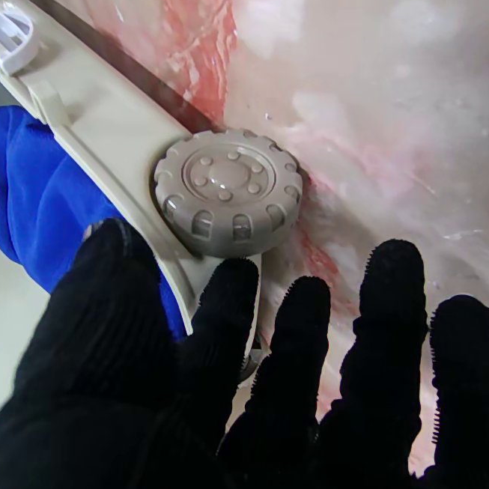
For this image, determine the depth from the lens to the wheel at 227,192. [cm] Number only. 15.0
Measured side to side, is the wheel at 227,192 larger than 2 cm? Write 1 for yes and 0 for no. 1
